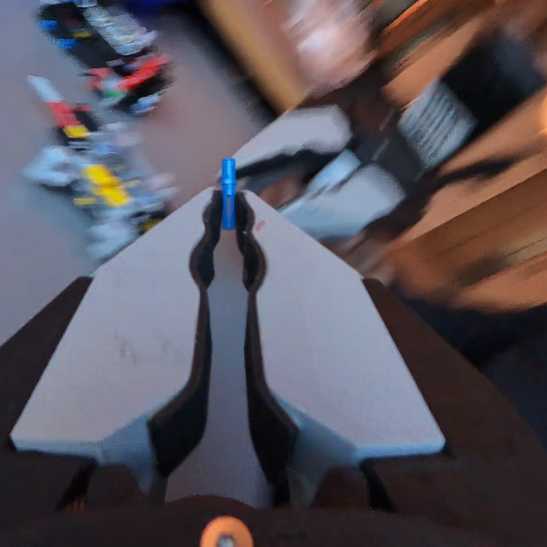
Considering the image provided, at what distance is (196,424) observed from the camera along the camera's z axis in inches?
3.06

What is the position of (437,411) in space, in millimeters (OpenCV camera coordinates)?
(25, 21, 74)

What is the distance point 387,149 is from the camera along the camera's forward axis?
0.856 feet

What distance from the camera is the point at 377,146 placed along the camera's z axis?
0.261m

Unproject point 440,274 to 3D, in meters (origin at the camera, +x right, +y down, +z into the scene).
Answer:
(1.836, -0.025, 5.225)

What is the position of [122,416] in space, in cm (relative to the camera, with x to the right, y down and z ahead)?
(-2.3, 2.1, 6.8)

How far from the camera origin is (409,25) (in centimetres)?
375.4

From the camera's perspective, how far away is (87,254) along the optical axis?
214 millimetres

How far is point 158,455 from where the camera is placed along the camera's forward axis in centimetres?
7.2

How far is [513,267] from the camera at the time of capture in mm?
5024

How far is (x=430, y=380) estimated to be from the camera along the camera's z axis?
0.257 ft

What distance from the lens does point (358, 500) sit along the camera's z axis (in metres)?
0.062
